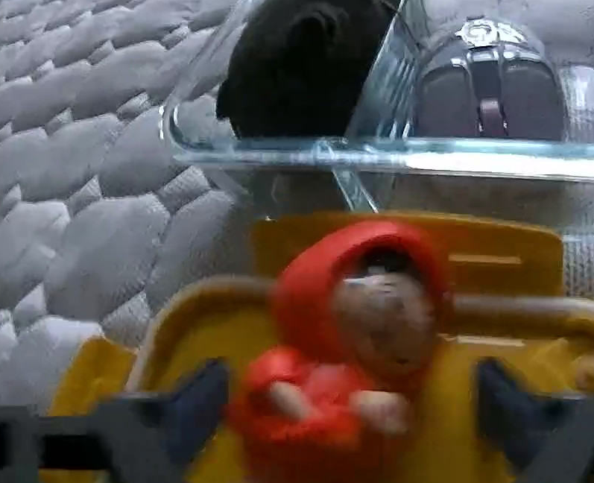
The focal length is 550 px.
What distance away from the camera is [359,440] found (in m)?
0.120

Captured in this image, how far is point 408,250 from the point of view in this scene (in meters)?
0.133

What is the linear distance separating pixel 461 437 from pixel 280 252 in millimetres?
93

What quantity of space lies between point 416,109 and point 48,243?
20.2 centimetres

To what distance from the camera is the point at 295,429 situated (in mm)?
121

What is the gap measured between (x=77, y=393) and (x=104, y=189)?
127 millimetres

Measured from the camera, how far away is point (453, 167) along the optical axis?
149 millimetres

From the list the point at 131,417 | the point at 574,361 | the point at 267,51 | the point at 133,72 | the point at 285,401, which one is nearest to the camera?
the point at 131,417

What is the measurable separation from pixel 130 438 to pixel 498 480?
4.31 inches

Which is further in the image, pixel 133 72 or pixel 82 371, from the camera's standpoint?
pixel 133 72

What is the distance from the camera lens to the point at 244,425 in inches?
4.83

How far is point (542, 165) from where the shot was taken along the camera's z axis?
0.138 meters

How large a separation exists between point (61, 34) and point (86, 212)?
0.264m

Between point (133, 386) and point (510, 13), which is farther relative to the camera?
point (510, 13)

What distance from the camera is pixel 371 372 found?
13.1cm

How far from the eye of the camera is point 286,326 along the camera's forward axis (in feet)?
0.440

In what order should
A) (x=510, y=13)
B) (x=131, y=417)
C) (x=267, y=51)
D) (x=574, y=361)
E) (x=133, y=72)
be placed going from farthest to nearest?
(x=133, y=72) → (x=510, y=13) → (x=267, y=51) → (x=574, y=361) → (x=131, y=417)

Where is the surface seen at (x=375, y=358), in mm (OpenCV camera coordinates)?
(19, 28, 131)

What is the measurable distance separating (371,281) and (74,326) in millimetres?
164

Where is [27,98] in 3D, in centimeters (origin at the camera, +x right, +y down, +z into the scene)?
(-21.9, -11.4, 40.1)

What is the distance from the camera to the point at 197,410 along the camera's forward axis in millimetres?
108

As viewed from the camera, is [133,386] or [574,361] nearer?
[574,361]

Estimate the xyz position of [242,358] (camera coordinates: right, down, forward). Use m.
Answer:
(-0.020, 0.042, 0.195)
